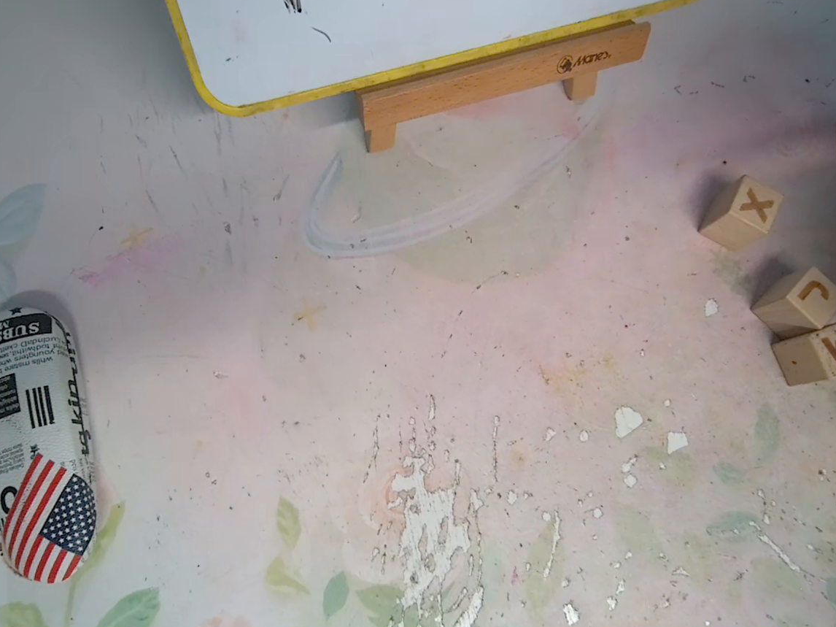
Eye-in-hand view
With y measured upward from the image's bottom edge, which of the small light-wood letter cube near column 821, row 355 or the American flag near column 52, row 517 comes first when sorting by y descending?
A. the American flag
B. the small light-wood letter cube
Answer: B
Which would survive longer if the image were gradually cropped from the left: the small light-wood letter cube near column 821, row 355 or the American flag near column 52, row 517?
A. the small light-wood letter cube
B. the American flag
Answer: A
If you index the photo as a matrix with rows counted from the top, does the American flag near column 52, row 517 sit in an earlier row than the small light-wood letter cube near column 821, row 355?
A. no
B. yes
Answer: A
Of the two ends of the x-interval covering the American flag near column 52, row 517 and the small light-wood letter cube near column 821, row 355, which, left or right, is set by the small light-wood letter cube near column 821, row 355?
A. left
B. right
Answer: B
